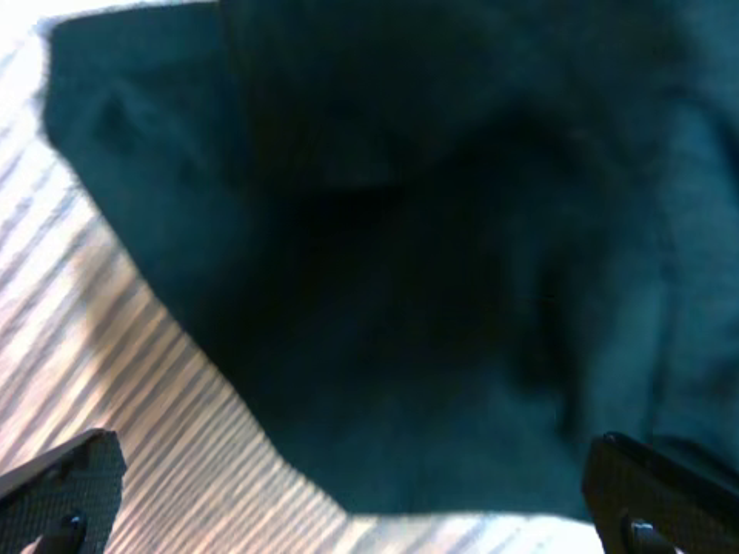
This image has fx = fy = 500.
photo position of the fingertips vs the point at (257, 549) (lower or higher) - higher
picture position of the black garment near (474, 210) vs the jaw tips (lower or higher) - higher
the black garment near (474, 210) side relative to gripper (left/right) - right
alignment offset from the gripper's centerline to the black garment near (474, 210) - right 2.8 cm and up 3.7 cm
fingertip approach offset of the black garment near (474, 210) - 4.0 cm
